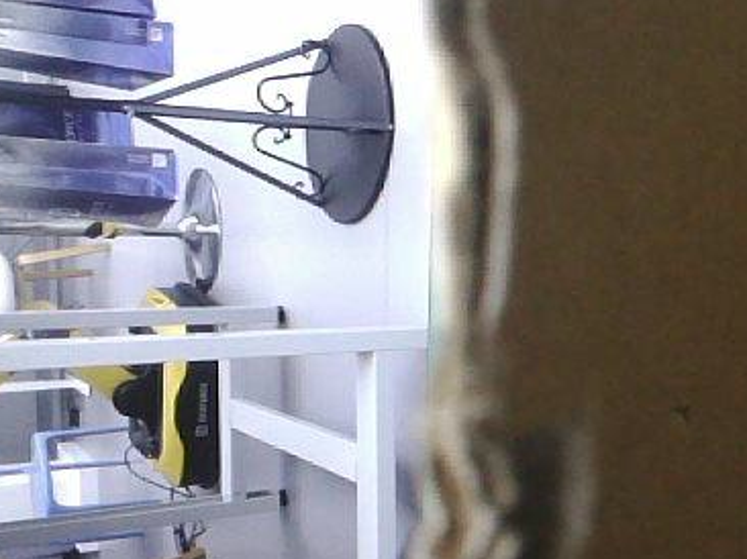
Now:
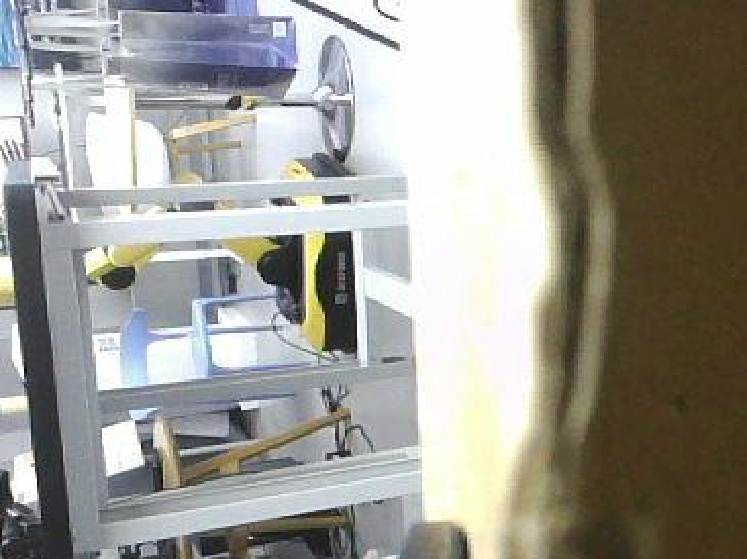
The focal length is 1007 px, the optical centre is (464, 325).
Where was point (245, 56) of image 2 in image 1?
[124, 185]
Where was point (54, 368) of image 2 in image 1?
out of view
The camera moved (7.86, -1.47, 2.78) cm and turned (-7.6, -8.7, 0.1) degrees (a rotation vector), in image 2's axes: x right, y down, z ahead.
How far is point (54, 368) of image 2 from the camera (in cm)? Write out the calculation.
Same point in image 1: out of view, so can't triangulate
Estimated depth ≈ 209.0 cm
